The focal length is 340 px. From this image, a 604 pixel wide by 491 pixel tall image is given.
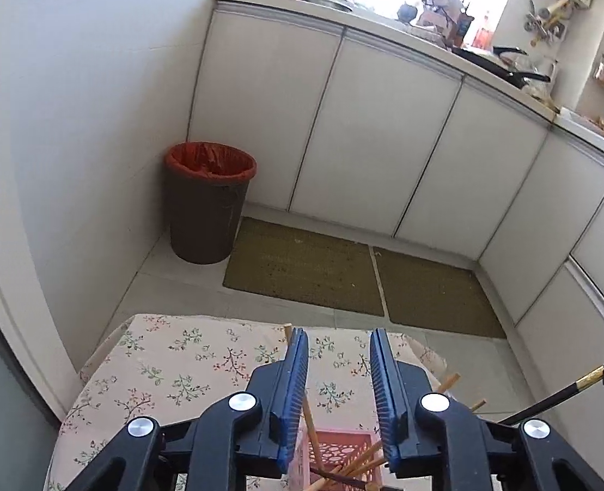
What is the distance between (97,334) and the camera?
2.177 feet

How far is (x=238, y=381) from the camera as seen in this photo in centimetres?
42.4

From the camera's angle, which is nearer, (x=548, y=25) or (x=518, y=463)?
(x=518, y=463)

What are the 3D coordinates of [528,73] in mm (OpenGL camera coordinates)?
(746, 602, -841)

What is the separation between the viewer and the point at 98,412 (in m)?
0.33

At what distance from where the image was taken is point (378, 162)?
3.503 feet

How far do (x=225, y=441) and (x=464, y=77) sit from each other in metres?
1.12

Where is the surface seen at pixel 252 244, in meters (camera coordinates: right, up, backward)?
(-0.166, 0.004, -1.129)

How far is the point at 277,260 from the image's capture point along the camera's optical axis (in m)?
1.09

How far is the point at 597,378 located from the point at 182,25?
0.95 m

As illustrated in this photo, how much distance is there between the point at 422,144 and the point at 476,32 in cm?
85.0

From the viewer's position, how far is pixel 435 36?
1144mm

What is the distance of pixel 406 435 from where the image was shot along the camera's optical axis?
2.70 inches

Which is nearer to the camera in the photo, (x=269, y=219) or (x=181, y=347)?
(x=181, y=347)

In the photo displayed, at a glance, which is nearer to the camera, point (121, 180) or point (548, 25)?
point (121, 180)

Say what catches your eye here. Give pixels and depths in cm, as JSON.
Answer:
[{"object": "red liner", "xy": [213, 162], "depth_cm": 100.4}, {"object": "pink slotted basket", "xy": [342, 468], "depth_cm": 29.5}]

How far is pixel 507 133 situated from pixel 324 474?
1.15 m

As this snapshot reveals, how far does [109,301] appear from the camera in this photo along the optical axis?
0.72 meters
